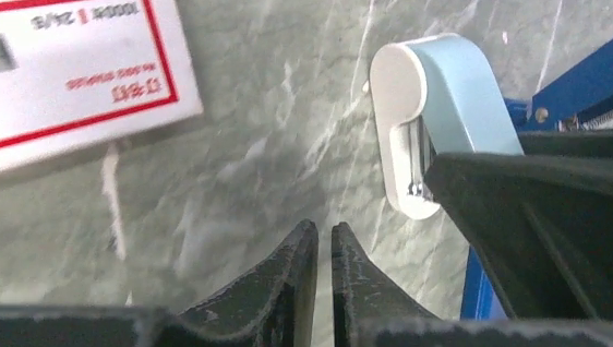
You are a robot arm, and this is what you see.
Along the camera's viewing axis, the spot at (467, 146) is 13.8 centimeters out.
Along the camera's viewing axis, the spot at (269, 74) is 14.4 centimeters out.
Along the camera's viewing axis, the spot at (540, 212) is 11.3 centimeters out.
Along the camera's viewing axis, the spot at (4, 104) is 9.8 centimeters out.
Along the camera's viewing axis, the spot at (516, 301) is 12.2 centimeters out.
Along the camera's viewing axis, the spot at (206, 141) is 13.7 centimeters out.
